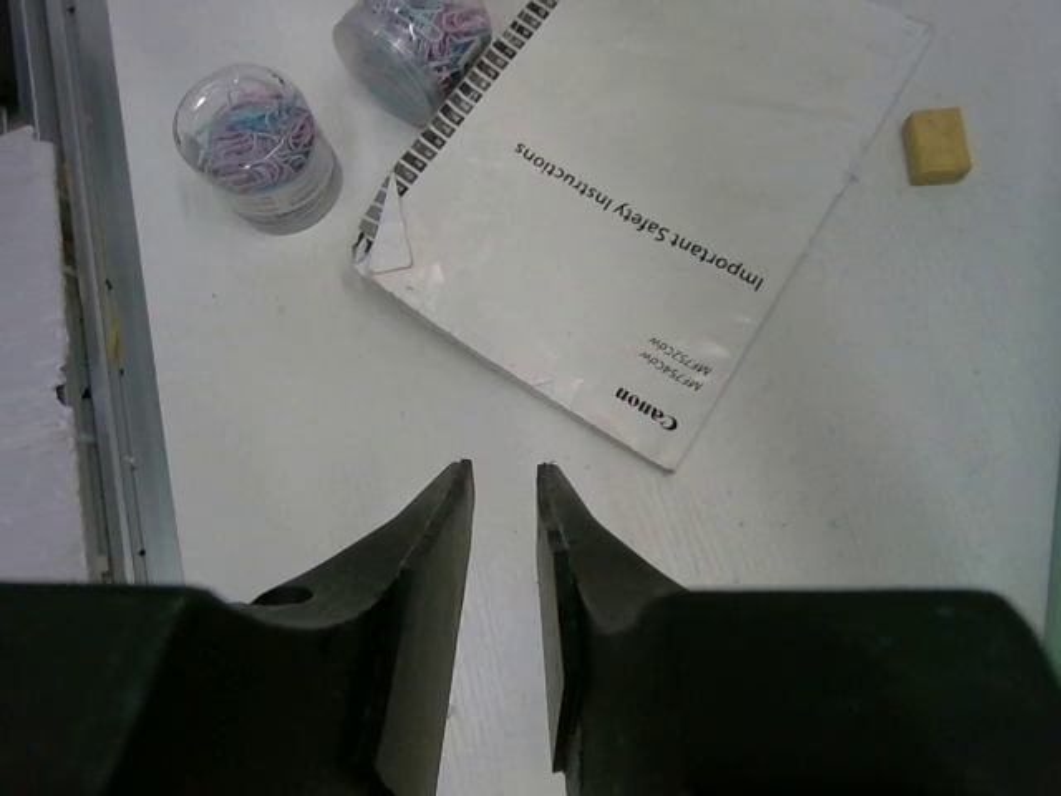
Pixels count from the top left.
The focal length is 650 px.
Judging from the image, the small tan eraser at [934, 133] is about 0.035 m long.
